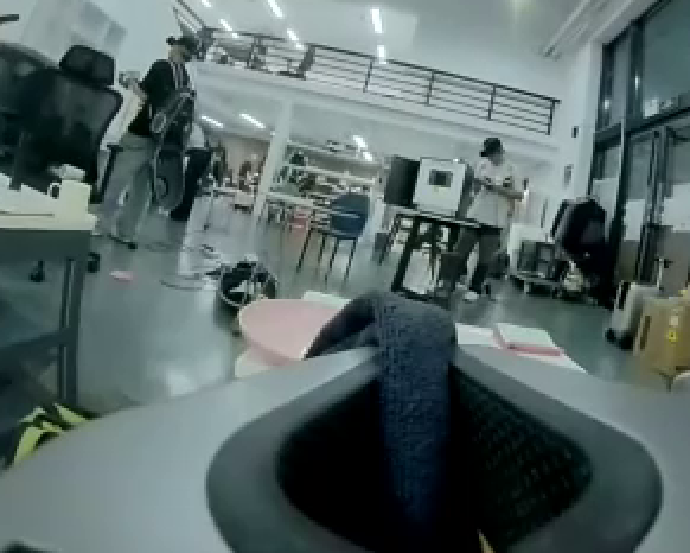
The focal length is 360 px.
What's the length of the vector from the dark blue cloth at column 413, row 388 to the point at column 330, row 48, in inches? 282.7
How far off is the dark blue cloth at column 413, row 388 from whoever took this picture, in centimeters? 9.4
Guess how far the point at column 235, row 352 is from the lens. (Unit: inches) 65.5
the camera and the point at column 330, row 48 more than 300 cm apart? yes
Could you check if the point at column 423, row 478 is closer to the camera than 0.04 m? no
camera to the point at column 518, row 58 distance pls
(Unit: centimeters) 537.0
